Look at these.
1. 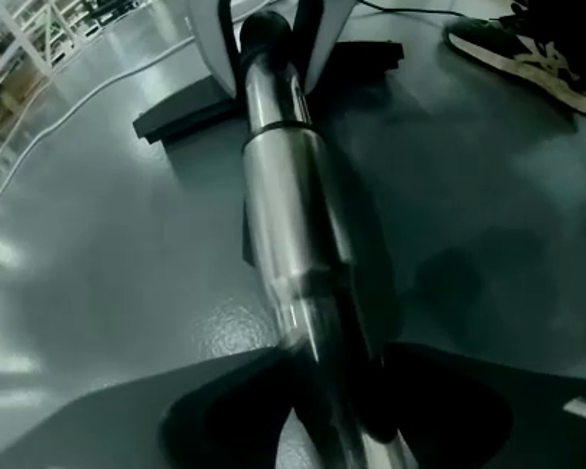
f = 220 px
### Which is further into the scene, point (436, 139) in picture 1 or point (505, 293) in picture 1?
point (436, 139) in picture 1

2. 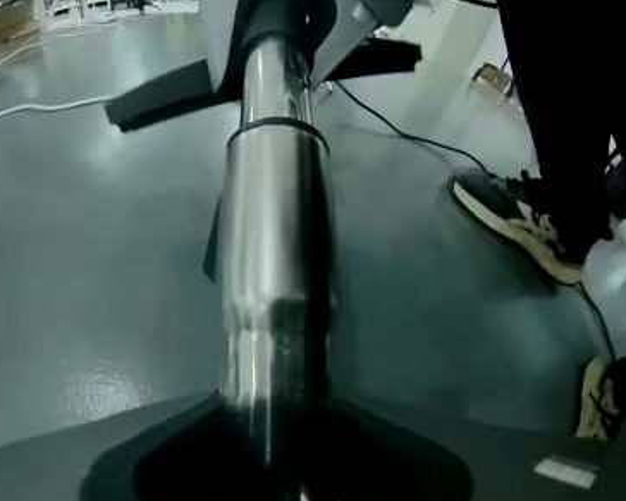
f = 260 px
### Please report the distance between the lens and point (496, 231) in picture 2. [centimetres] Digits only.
43.7

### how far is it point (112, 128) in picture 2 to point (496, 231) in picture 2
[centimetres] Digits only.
68.7

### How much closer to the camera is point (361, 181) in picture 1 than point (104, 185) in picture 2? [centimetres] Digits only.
10.1

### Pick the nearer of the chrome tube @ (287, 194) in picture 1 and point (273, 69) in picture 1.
chrome tube @ (287, 194) in picture 1

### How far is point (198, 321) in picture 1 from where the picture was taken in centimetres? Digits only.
13.7

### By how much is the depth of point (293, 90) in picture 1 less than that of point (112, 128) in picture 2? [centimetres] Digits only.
19.5

